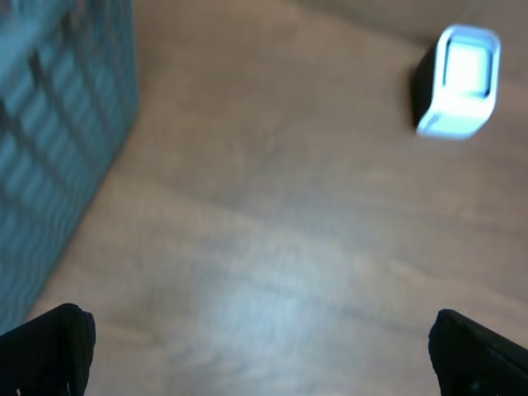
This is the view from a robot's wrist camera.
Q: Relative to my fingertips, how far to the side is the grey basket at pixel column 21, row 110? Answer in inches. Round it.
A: 6 in to the left
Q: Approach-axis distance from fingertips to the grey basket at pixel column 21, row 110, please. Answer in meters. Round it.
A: roughly 0.15 m
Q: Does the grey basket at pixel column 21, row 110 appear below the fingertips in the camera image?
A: no
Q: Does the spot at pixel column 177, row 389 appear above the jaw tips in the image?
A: no
